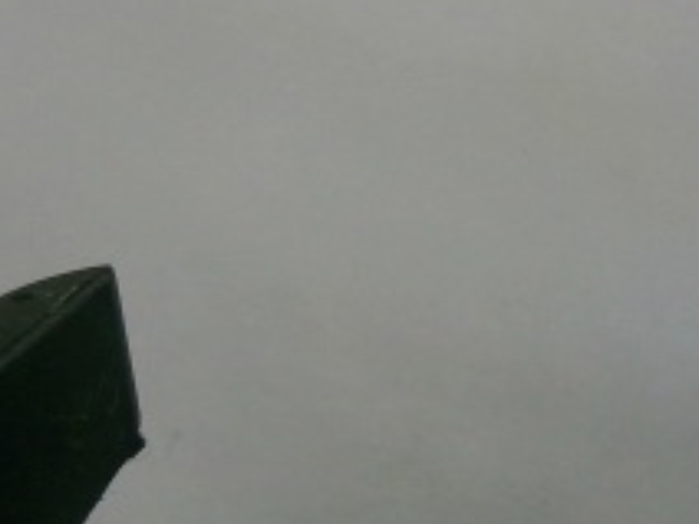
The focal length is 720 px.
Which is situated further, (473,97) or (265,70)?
(265,70)

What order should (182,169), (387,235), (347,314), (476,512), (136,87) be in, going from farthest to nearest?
(136,87), (182,169), (387,235), (347,314), (476,512)

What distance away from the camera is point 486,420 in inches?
5.76

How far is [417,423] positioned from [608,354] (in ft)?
0.152

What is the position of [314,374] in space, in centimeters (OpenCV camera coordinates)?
(-0.7, 2.5, 16.2)

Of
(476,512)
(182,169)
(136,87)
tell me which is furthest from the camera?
(136,87)

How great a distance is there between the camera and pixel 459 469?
0.138 m

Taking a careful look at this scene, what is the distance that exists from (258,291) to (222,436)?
1.75 inches

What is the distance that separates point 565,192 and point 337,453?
105mm

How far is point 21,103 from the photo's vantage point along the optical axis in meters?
0.278

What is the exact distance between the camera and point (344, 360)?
164 millimetres

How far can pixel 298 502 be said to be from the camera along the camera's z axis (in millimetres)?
138

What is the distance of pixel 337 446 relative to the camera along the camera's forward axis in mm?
146

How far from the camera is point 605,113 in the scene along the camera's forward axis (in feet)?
0.770

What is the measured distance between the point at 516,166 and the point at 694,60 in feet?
0.317

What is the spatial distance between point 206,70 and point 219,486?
0.186 meters

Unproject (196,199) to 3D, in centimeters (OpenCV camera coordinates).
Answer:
(-4.5, -1.8, 22.1)

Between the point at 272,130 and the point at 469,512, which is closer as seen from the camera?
the point at 469,512

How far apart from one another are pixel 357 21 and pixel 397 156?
0.106 metres

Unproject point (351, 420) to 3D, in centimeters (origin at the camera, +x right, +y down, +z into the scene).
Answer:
(0.1, 3.4, 15.1)

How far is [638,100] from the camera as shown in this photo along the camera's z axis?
23.9cm

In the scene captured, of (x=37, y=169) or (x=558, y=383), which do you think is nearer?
(x=558, y=383)

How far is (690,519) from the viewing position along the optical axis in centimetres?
12.3
